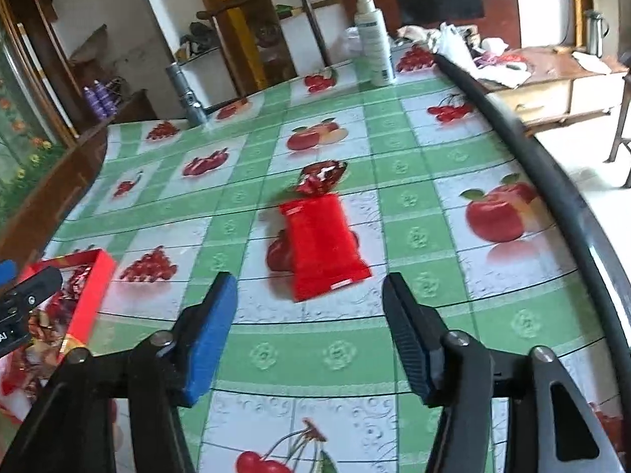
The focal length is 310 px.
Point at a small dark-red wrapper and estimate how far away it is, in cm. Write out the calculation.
Position in the image: (319, 178)
Opposite edges: (297, 183), (343, 173)
Span in the image = √((343 - 297)² + (183 - 173)²) = 47 px
Physical span ≈ 4.7 cm
Distance from the camera = focal length × physical span / span in the image = 310 × 4.7 / 47 = 31.0 cm
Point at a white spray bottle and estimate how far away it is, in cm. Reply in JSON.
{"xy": [369, 22], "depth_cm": 42.6}
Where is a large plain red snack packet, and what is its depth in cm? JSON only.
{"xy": [328, 262], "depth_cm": 24.6}
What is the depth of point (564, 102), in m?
1.180
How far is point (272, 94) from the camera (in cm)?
61.7
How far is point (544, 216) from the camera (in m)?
0.213
